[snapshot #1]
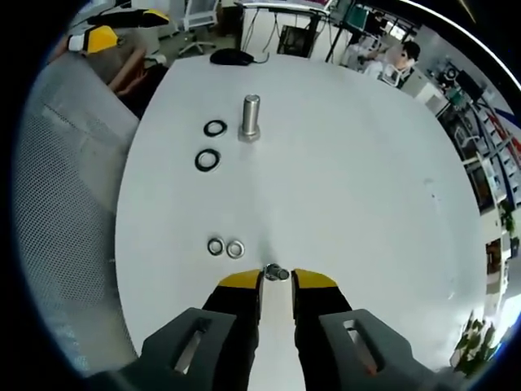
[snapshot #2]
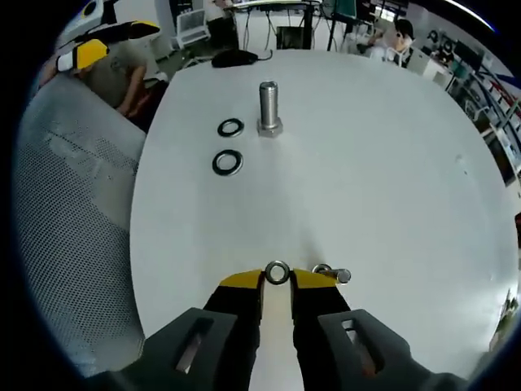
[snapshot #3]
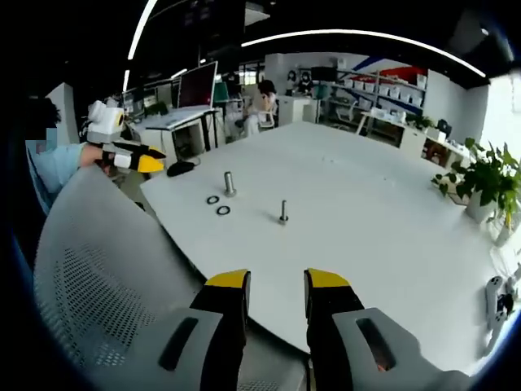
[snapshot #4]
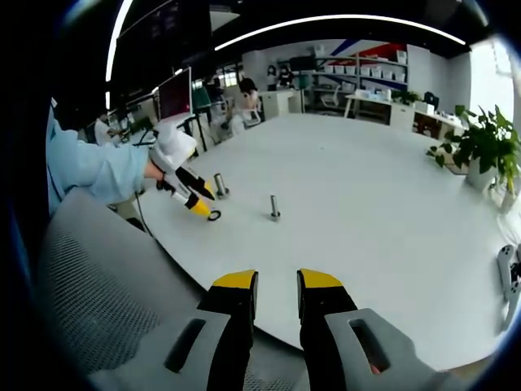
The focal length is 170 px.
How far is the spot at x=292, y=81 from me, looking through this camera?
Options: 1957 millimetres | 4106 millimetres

4106 millimetres

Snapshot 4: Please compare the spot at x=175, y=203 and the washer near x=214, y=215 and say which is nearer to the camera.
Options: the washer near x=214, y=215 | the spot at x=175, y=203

the washer near x=214, y=215

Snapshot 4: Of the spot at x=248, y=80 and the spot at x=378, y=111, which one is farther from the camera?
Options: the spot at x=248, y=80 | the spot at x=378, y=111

the spot at x=378, y=111

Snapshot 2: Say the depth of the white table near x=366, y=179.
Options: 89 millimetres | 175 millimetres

175 millimetres

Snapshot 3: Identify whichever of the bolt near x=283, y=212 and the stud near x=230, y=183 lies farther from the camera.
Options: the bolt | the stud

the stud

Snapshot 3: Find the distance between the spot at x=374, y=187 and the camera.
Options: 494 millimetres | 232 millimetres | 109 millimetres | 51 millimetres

494 millimetres

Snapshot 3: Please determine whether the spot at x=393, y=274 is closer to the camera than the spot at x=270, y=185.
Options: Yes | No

Yes

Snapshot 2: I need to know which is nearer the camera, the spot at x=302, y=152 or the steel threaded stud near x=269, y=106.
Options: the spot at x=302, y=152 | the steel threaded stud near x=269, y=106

the steel threaded stud near x=269, y=106

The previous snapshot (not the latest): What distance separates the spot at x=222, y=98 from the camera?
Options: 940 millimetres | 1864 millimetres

1864 millimetres

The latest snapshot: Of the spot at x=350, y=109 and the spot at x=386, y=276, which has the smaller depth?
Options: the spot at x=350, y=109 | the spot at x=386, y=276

the spot at x=386, y=276

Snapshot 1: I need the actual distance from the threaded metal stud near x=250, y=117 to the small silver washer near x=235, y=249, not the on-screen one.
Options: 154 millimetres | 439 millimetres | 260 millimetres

154 millimetres

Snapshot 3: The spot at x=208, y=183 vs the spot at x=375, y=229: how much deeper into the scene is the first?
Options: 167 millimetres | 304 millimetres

167 millimetres

